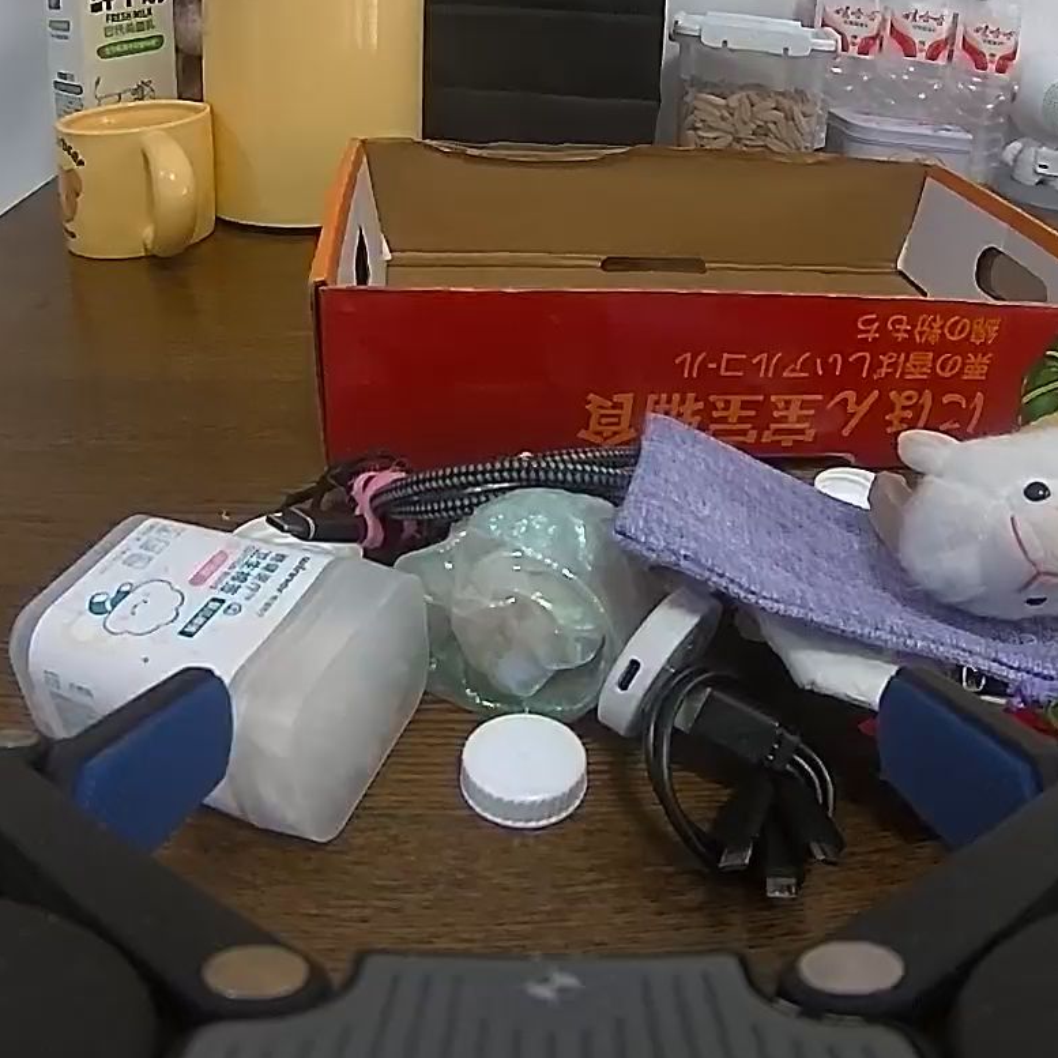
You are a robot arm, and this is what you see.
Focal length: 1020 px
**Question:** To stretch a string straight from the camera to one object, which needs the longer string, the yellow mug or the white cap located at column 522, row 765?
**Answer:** The yellow mug.

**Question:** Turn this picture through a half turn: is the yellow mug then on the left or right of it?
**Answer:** Right.

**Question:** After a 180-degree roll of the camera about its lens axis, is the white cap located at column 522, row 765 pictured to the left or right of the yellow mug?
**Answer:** Left.

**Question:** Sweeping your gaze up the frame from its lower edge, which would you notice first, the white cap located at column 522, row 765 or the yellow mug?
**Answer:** The white cap.

